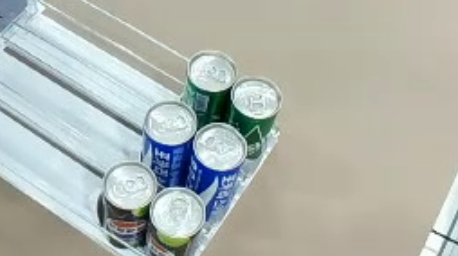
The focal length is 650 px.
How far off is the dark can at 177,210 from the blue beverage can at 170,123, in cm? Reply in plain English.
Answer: Between the blue beverage can at 170,123 and the dark can at 177,210, the distance is 8.5 cm.
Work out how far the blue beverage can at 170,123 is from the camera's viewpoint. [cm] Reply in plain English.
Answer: The z-distance from the camera to the blue beverage can at 170,123 is 62.3 cm.
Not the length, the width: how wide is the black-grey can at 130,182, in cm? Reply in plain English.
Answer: From the image, the width of the black-grey can at 130,182 is estimated at 4.4 cm.
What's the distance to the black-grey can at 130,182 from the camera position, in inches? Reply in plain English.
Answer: Relative to the camera, the black-grey can at 130,182 sits at a depth of 24.0 in.
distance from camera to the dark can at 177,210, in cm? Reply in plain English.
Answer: The estimated depth of the dark can at 177,210 from the camera is 59.8 cm.
